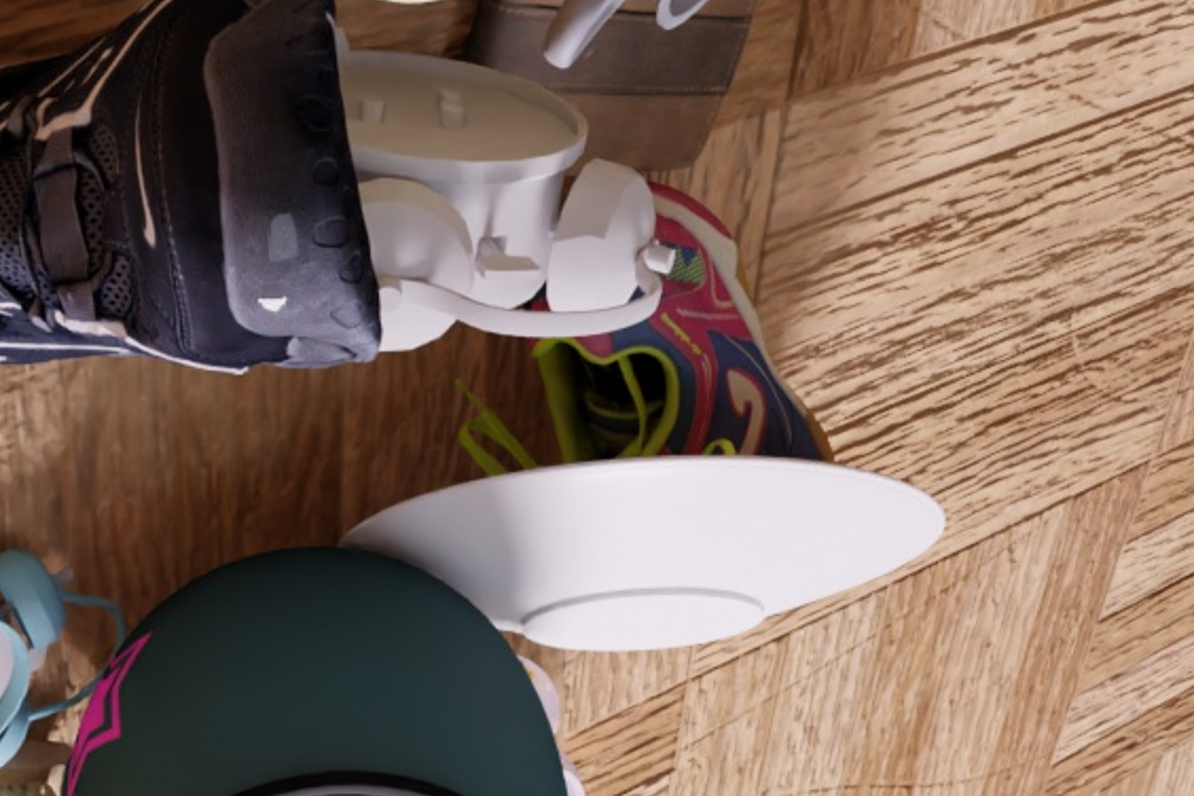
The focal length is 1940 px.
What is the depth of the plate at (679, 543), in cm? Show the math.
Edges: (343, 539), (939, 539)
Actual size: about 22.4 cm
Size in pixels = 939 - 343 = 596 px
Depth = focal length * actual size / size in pixels = 1940 * 22.4 / 596 = 72.9 cm
